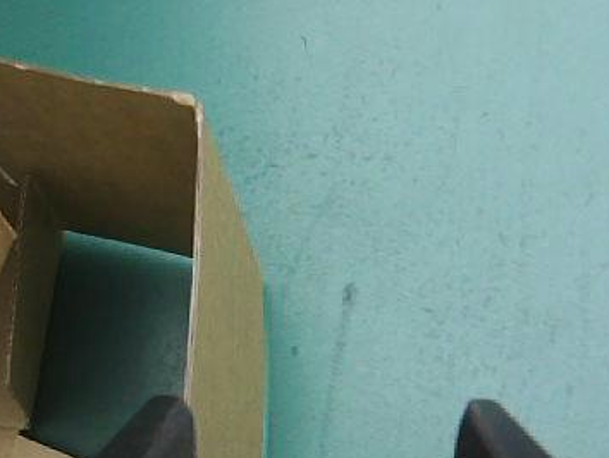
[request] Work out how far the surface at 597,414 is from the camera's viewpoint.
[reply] 39.1 centimeters.
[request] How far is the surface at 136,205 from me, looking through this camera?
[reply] 36.0 centimeters.
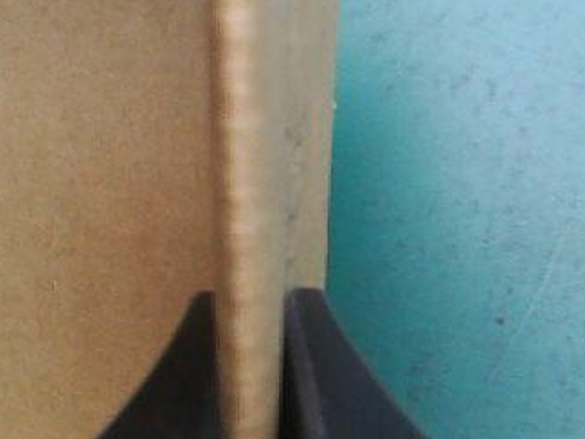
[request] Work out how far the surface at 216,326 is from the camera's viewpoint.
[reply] 10.5 centimeters.
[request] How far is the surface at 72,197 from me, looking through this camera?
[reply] 18.0 centimeters.
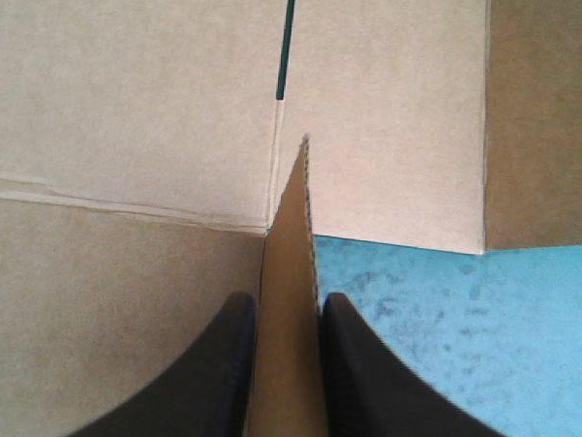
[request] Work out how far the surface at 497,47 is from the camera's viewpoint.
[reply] 25.1 centimeters.
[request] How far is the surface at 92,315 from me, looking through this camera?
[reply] 18.6 centimeters.
